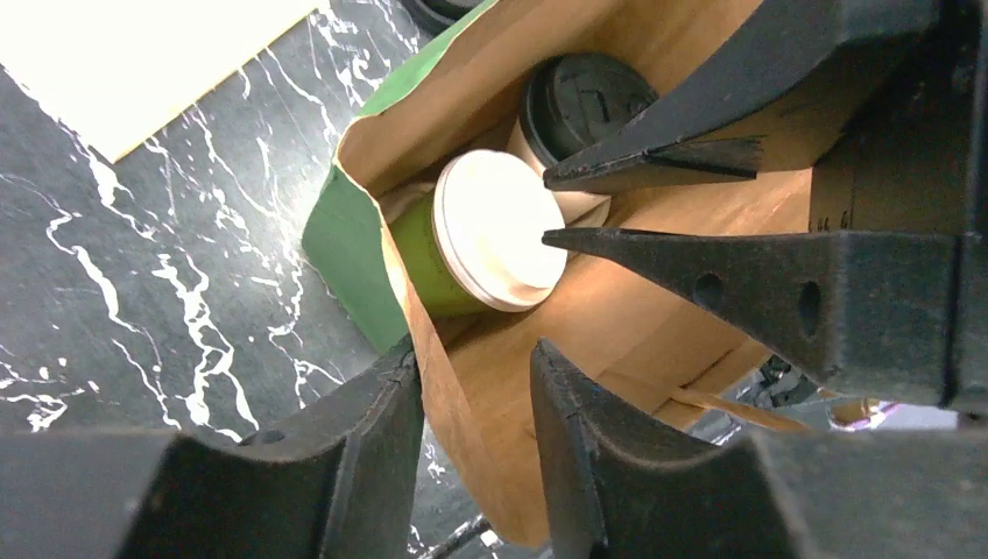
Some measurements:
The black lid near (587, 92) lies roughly 181 millimetres from the fingertips.
